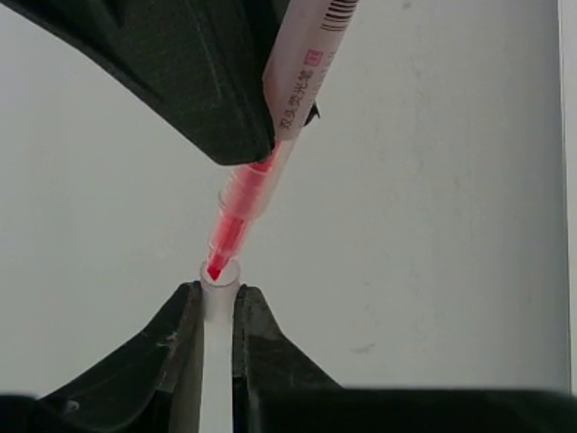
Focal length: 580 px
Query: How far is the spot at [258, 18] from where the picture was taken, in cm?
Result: roughly 9.8 cm
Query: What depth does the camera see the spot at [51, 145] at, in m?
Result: roughly 0.673 m
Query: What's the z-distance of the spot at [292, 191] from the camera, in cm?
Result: roughly 68.0 cm
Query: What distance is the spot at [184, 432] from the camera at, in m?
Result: roughly 0.093 m
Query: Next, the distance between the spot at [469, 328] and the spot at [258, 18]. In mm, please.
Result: roughly 634 mm
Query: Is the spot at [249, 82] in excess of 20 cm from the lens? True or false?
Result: false
